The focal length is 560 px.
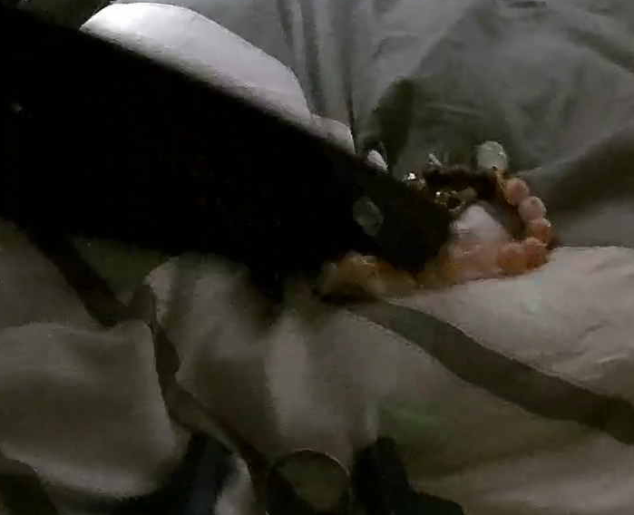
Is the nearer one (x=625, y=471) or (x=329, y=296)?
(x=625, y=471)

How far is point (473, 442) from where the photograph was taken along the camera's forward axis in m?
0.11

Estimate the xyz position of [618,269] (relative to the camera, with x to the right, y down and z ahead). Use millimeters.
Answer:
(77, 1, 129)

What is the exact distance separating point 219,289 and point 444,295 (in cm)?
5.5

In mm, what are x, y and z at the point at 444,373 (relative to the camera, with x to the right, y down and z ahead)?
(29, 25, 121)

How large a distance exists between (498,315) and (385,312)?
0.03 m

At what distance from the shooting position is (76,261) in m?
0.14

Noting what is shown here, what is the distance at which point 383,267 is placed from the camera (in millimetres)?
135

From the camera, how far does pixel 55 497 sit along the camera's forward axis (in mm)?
92

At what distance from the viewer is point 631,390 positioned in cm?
11.0

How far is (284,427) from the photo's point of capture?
0.12 m

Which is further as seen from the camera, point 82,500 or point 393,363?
point 393,363

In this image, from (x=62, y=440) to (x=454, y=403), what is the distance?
0.08m

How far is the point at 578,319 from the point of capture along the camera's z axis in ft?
0.40

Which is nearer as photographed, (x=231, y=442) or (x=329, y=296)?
(x=231, y=442)

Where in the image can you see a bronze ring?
(307, 493)

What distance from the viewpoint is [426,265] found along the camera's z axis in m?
0.14

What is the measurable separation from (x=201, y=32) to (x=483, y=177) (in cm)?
9.7
